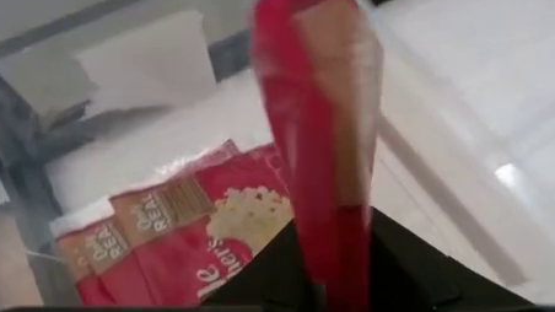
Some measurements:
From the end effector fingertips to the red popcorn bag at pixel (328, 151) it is 4.1 centimetres.
